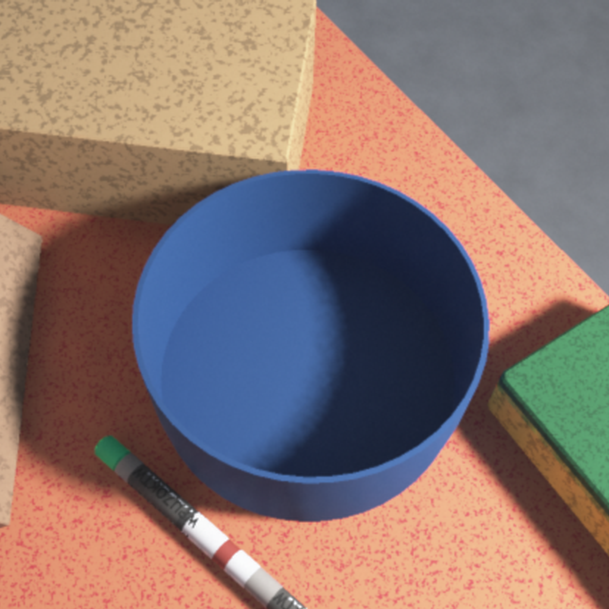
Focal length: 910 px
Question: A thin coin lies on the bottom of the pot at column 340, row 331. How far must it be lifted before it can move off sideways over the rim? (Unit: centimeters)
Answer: 5

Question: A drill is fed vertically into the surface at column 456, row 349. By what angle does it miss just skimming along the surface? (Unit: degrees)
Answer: 5

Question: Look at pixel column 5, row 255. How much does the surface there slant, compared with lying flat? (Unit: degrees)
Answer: 52

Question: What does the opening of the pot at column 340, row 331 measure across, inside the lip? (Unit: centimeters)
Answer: 11

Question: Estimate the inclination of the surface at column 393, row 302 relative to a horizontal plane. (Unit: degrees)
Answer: 0

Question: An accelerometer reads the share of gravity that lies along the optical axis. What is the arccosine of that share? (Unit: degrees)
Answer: 30

